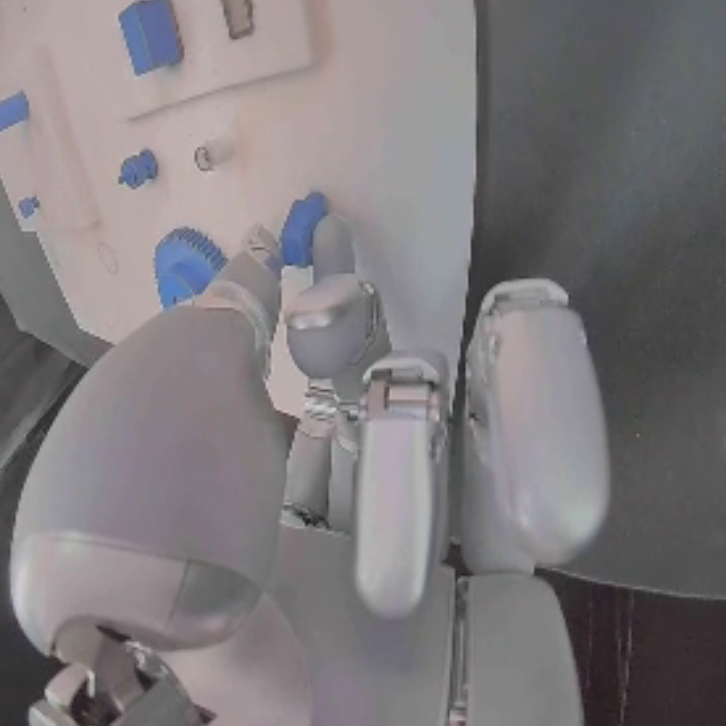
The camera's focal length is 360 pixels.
Estimate the distance between the camera and the surface at (382,96). Give it in inches.

around 4.1 inches

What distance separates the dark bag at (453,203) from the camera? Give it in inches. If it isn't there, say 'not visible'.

not visible

Point to a blue peg, then give the depth in inches. If it isn't there, say 'not visible'.

(303,230), 4.8 inches

